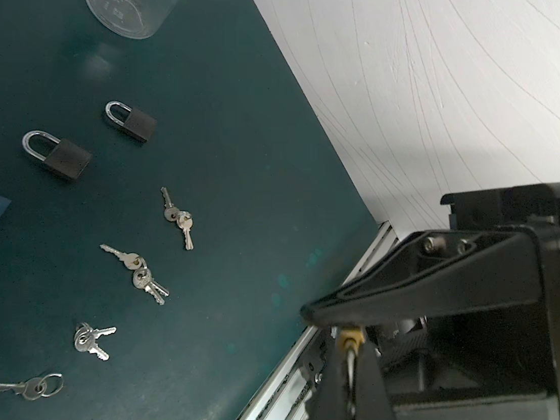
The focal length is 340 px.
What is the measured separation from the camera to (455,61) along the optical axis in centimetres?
56.6

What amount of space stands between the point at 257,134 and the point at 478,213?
0.47 meters

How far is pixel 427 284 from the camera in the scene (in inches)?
4.25

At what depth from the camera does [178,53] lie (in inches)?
20.33

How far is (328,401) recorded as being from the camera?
0.08 meters

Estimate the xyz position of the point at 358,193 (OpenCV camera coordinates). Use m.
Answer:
(0.172, -0.034, 0.717)

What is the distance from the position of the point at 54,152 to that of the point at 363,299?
0.35 m

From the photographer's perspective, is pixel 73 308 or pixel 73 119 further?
pixel 73 119

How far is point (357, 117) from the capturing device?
0.72m

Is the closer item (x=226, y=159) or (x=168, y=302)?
(x=168, y=302)

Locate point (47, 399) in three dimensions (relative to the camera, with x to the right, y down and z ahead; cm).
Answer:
(-16.9, 13.1, 31.1)

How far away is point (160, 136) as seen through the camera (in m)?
0.45

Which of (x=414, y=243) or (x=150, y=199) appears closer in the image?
(x=414, y=243)

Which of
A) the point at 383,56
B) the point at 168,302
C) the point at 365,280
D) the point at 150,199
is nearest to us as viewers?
the point at 365,280

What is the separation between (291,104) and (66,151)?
40.2 centimetres

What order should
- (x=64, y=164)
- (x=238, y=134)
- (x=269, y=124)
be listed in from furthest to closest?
(x=269, y=124)
(x=238, y=134)
(x=64, y=164)

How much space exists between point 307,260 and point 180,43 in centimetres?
36.0

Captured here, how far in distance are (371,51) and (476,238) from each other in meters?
0.63

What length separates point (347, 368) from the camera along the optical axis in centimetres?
9.0

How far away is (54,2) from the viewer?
0.42 m

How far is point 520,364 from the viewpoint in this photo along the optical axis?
114mm

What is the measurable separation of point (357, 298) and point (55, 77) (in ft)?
1.35

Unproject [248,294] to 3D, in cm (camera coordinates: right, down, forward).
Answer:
(-3.4, 9.7, 45.7)
